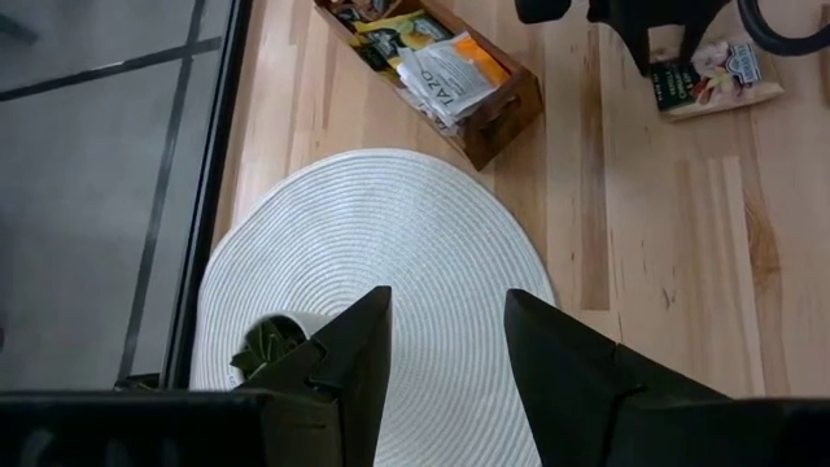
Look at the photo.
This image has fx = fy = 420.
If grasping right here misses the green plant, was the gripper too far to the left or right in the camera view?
right
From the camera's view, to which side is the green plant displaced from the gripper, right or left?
left
